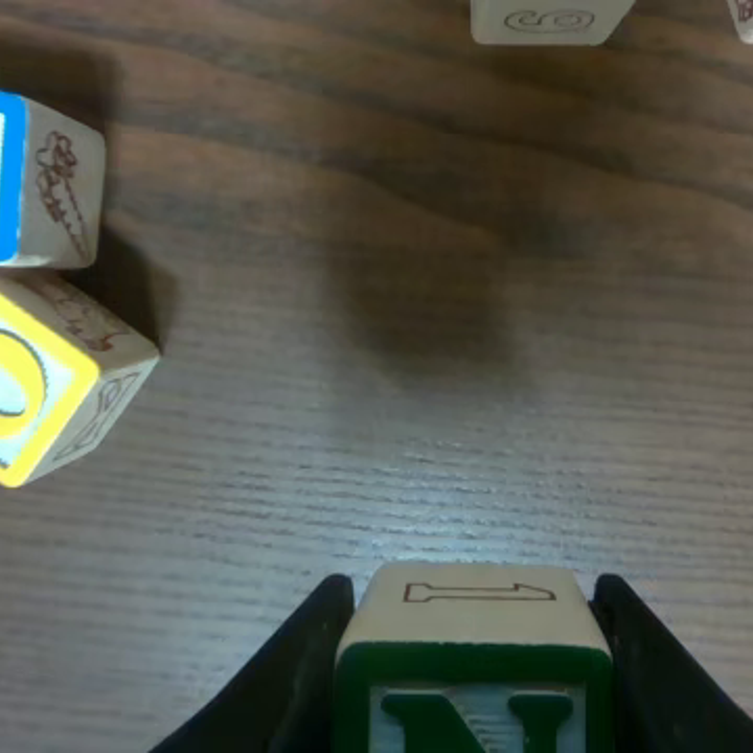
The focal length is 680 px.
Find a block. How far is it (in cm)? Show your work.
Position in the image: (471, 659)
Edges: (337, 657), (609, 657)
Size in the image = 609 - 337 = 272 px
Real size ≈ 2.9 cm
Distance from the camera = focal length × real size / size in the image = 680 × 2.9 / 272 = 7.2 cm
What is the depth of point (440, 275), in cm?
15.5
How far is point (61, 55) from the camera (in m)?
0.144
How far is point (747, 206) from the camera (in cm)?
15.7
